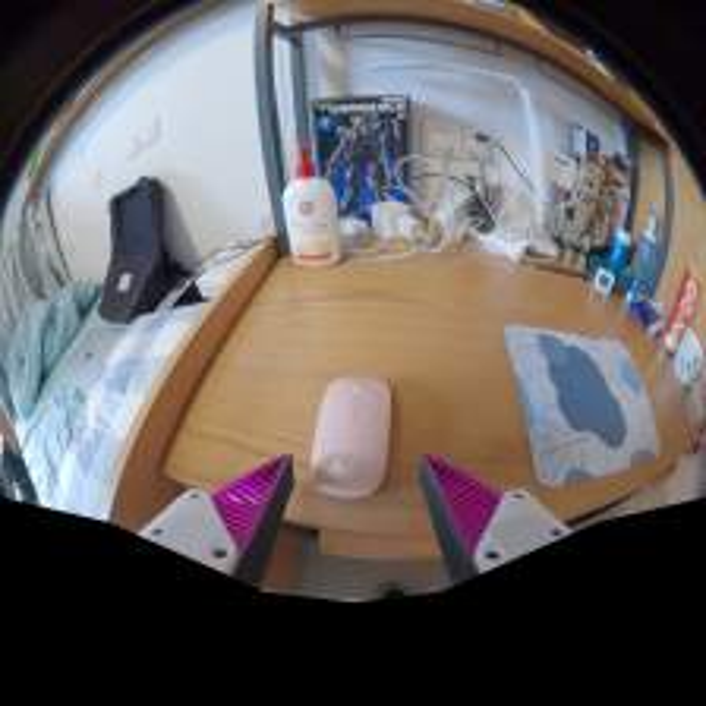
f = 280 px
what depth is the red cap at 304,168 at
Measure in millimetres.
331 millimetres.
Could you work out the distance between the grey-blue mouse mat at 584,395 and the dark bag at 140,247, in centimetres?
110.3 centimetres.
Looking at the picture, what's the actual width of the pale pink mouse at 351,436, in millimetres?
58 millimetres.
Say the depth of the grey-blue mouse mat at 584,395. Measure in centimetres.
23.3 centimetres.
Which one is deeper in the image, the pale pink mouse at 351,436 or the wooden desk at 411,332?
The wooden desk.
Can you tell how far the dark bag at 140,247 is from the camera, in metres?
0.627 metres.
